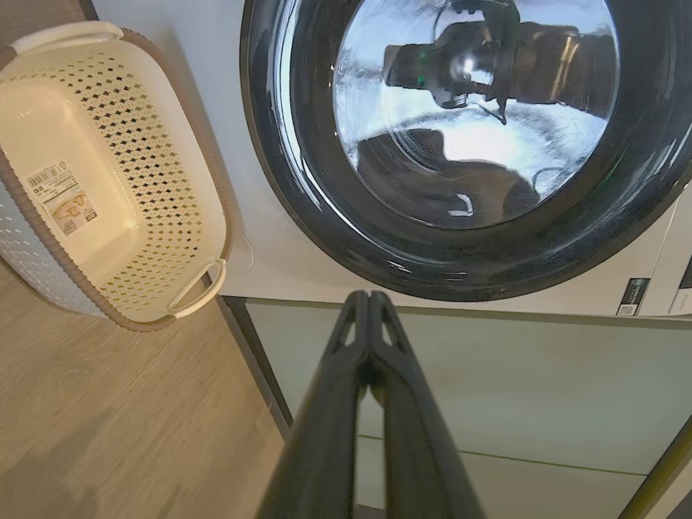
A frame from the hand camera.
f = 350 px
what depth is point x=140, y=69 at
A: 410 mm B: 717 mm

A: 410 mm

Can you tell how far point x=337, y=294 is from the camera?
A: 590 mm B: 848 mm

A: 590 mm

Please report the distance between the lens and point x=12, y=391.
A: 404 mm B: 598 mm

A: 404 mm

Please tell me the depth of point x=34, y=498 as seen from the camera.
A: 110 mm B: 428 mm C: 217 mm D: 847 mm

B: 428 mm

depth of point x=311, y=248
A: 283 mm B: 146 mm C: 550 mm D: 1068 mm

C: 550 mm

